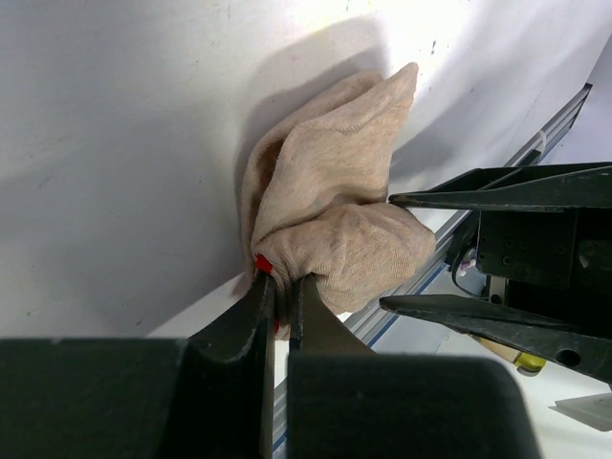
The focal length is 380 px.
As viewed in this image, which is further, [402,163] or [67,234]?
[402,163]

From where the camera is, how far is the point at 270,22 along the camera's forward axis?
0.105 metres

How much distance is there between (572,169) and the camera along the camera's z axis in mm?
175

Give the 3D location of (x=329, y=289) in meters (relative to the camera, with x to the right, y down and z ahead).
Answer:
(0.010, 0.022, 0.146)

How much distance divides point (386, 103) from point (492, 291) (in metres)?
0.142

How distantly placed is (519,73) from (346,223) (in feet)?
0.773

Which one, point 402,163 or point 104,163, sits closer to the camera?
point 104,163

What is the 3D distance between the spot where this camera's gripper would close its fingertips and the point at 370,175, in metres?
0.055

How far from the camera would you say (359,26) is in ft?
0.432

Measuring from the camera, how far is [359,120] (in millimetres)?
132

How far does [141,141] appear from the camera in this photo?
0.312 ft

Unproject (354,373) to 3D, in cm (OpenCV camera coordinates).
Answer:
(0.4, 1.2, 3.3)

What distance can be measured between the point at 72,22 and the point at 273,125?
6.5 centimetres

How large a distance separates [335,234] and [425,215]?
0.169m

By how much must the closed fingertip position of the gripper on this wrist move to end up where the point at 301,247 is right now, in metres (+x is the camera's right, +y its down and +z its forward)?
(0.005, -0.012, -0.012)

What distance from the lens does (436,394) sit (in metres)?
0.031

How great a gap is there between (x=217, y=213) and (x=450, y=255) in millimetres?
330

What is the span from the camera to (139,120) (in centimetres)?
9.2

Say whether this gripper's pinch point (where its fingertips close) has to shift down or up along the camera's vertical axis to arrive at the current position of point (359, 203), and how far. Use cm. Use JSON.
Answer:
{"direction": "up", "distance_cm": 3.1}

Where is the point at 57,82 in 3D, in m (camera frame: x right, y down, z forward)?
(-0.051, -0.031, 0.076)

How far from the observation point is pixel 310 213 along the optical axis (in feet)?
0.497

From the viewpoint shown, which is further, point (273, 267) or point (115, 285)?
point (273, 267)

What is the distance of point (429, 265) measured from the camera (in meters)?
0.374

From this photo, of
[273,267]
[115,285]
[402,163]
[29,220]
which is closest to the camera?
[29,220]

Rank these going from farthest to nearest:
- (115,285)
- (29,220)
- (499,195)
(499,195) > (115,285) > (29,220)

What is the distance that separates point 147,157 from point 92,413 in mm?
80

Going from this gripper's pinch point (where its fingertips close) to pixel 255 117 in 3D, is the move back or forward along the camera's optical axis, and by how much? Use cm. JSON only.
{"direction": "back", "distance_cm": 3.1}
